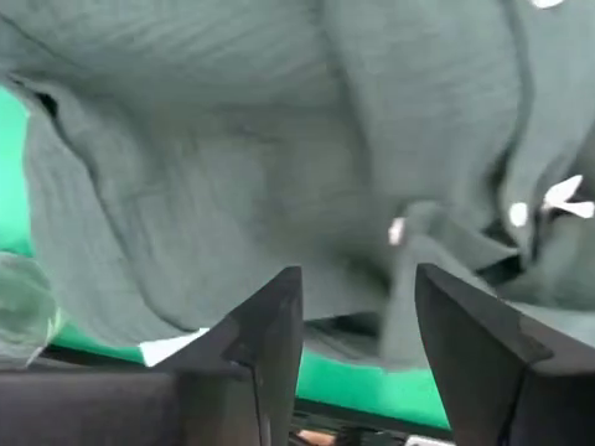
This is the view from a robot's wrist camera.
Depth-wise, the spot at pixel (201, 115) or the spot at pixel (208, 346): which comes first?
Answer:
The spot at pixel (208, 346).
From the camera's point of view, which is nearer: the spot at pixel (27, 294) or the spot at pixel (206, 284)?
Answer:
The spot at pixel (206, 284).
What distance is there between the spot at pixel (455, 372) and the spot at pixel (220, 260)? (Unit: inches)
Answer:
4.3 inches.
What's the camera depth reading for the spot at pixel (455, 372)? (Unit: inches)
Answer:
3.2 inches.
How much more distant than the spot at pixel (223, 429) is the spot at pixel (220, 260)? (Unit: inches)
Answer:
4.5 inches.
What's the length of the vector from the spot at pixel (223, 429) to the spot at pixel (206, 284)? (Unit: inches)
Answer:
4.6 inches.
